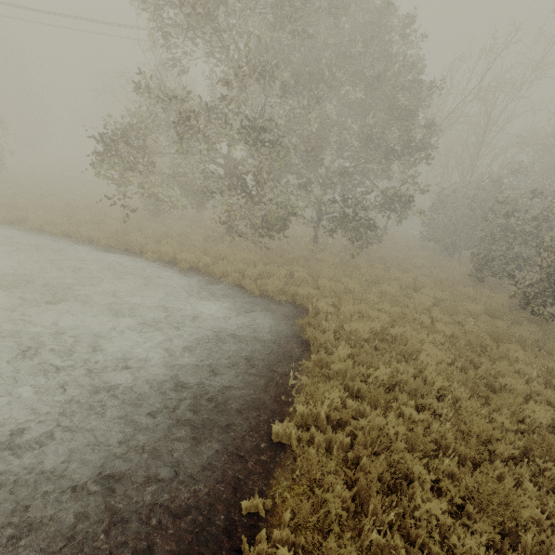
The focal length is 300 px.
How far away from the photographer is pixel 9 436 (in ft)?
13.8

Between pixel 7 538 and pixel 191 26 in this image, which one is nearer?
pixel 7 538

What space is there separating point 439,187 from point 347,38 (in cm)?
1534

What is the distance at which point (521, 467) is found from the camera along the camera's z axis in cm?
486

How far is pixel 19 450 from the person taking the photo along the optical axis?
404cm

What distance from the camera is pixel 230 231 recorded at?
52.9 feet

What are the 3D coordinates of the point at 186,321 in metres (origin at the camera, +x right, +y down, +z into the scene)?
(-2.42, 1.18, 8.00)

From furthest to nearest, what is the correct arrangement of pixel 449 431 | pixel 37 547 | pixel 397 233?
1. pixel 397 233
2. pixel 449 431
3. pixel 37 547

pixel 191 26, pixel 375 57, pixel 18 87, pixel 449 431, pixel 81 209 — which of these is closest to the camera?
pixel 449 431

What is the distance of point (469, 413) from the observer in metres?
4.93

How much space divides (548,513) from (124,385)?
6.72m

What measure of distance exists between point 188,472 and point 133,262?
926 cm

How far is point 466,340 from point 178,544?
808 centimetres

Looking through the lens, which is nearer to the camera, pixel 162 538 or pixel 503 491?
pixel 162 538

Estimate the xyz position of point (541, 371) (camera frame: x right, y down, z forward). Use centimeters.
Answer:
(695, 248, 766)

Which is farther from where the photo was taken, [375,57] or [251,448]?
[375,57]

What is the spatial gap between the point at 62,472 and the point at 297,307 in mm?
7003

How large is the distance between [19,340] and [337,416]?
663 cm

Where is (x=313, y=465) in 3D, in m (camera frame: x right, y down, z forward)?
(0.49, 2.52, 3.97)

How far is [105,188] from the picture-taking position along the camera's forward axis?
26.2 meters

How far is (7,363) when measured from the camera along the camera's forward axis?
18.5 ft

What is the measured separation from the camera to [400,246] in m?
23.0

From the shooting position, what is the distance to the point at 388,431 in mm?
4374
